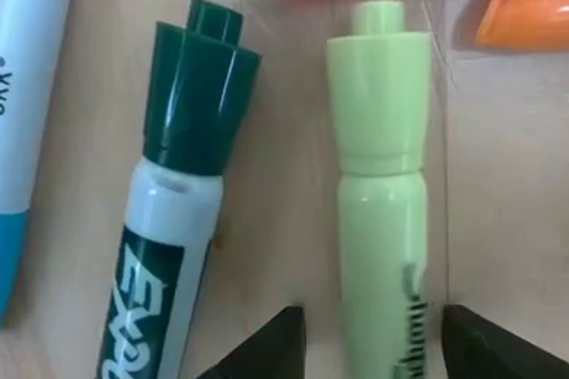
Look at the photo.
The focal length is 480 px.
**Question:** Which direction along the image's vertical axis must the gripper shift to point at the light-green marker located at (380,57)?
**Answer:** Up.

